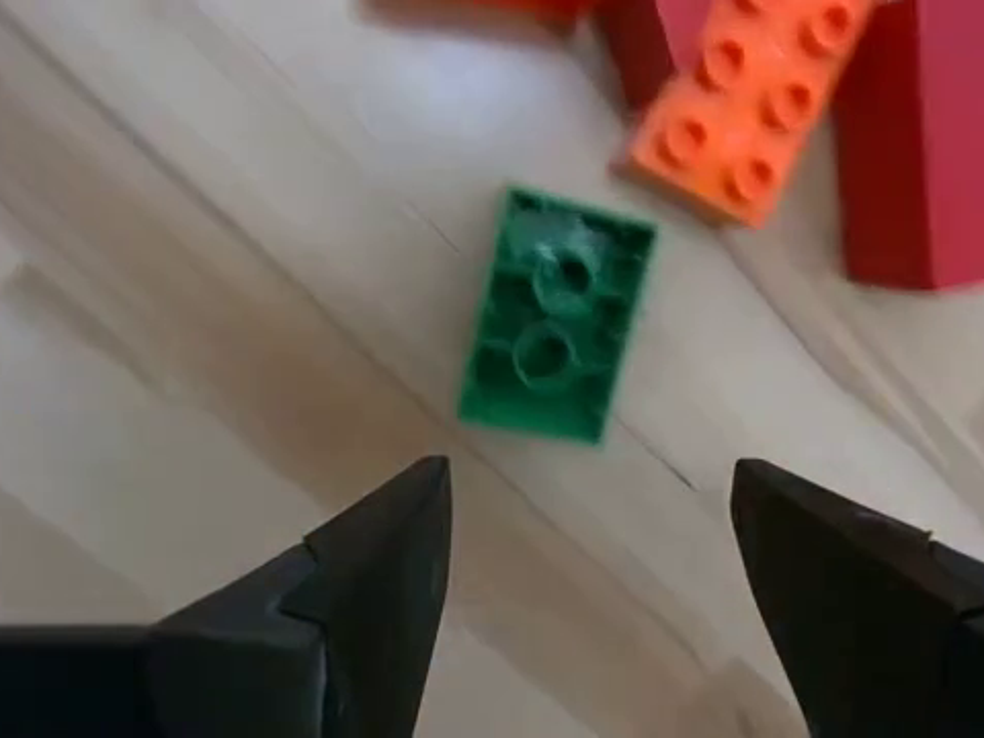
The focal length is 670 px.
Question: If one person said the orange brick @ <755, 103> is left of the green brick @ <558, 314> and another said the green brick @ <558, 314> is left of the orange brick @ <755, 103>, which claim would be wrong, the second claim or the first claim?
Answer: the first claim

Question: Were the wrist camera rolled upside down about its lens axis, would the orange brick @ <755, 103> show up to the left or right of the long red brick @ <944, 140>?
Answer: right

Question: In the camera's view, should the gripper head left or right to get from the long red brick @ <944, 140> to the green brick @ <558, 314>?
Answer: left

